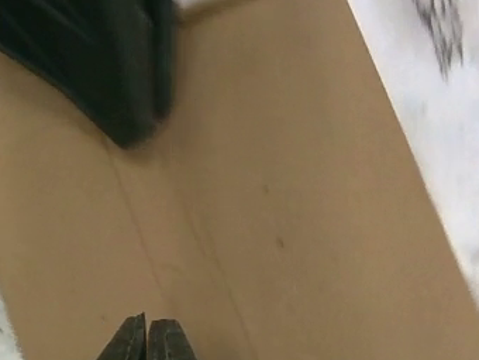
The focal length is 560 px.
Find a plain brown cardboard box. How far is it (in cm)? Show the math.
Location: (274, 225)
Opposite edges: (17, 335), (420, 180)
Apparent size = sqrt((420 - 17)^2 + (335 - 180)^2) = 432 px
Physical size: about 13.7 cm
Depth = focal length * physical size / apparent size = 560 * 13.7 / 432 = 17.8 cm
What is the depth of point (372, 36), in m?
0.23
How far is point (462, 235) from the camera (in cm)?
22.3
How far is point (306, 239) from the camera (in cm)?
17.4
